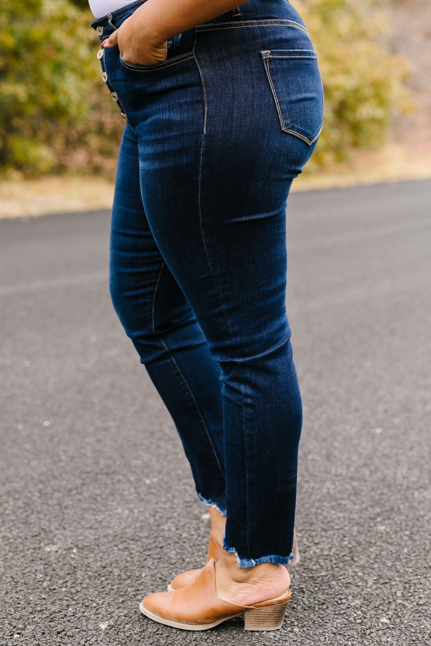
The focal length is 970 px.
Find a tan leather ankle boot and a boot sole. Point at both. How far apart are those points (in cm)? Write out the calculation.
Tan leather ankle boot: pixel (210, 606), depth ≈ 165.8 cm
Boot sole: pixel (250, 618), depth ≈ 168.5 cm
Gap in the image plane ≈ 7.6 cm
Depth gap = 168.5 - 165.8 = 2.7 cm
Total distance = √(gap in the image plane² + depth gap²) = √(7.6² + 2.7²) = 8.1 cm
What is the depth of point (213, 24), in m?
1.447
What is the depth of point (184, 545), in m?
1.993
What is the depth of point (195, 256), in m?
1.515
